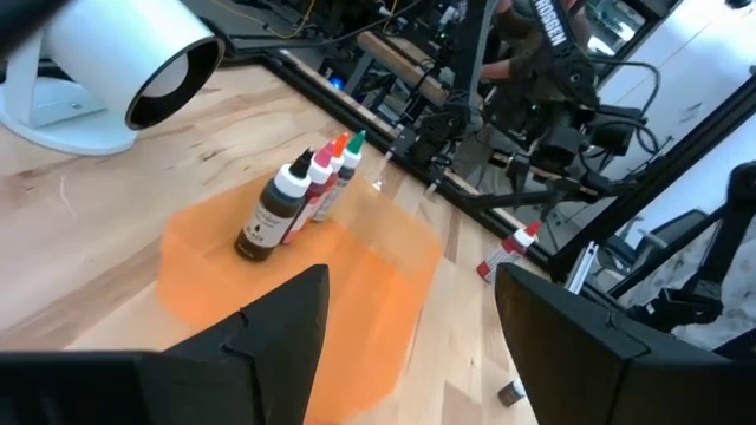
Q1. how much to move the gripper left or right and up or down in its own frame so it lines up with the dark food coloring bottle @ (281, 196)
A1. 9.5 centimeters left and 4.0 centimeters down

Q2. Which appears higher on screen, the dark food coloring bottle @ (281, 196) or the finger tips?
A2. the dark food coloring bottle @ (281, 196)

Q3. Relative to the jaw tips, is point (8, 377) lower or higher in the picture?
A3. lower

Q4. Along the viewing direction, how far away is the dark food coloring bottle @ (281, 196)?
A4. roughly 32.4 centimeters

